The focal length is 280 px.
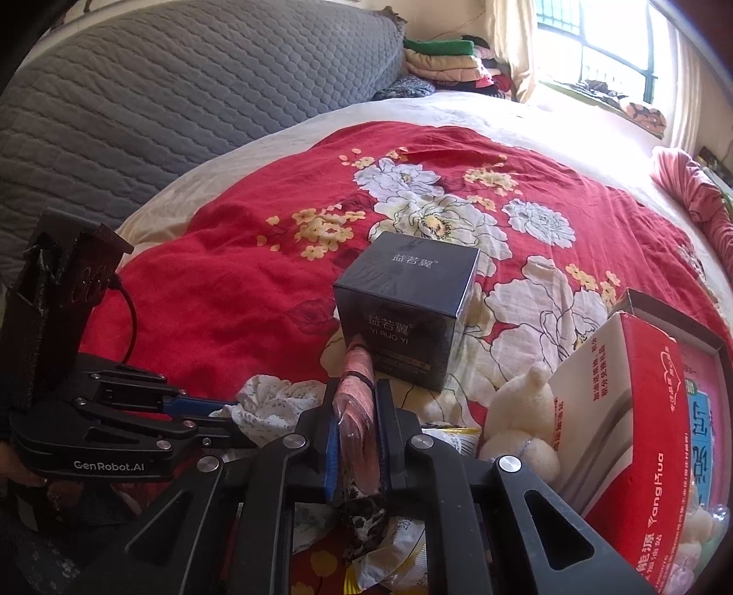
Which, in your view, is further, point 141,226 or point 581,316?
point 141,226

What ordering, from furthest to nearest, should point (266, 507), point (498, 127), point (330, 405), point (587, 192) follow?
point (498, 127) > point (587, 192) > point (330, 405) > point (266, 507)

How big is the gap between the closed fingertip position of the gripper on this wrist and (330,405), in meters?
0.029

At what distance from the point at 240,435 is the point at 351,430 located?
80mm

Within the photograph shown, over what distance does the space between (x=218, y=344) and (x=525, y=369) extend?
241mm

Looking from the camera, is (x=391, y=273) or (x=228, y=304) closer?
(x=391, y=273)

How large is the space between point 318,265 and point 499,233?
0.199m

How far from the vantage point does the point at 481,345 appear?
195mm

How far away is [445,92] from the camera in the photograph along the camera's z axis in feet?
3.744

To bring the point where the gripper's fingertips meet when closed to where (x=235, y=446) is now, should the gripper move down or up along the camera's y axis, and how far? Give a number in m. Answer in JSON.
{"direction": "down", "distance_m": 0.039}

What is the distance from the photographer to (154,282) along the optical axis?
0.835 feet

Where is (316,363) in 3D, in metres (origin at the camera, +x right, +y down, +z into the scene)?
(-0.033, 0.037, 0.203)

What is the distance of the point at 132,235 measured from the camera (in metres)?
0.361

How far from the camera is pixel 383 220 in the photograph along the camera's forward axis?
12.05 inches

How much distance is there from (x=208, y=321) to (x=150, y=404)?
0.352ft

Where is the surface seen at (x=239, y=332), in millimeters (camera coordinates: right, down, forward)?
(-102, 16, 223)

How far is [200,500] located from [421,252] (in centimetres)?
17.3

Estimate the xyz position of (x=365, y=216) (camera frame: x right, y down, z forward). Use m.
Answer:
(0.005, -0.113, 0.315)

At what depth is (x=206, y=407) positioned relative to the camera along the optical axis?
0.151 meters

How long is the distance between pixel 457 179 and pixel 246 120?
0.600 metres

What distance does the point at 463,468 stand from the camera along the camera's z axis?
6.5cm

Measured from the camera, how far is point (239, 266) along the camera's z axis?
0.265m

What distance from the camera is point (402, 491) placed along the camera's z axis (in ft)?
0.213

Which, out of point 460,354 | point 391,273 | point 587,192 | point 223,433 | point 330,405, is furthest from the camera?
point 587,192

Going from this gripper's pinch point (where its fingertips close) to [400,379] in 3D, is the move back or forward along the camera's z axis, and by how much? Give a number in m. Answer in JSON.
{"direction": "forward", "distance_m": 0.060}

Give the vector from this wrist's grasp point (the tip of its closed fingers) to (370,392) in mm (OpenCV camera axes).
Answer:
(3, -4, -15)

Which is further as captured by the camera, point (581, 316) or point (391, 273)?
point (581, 316)
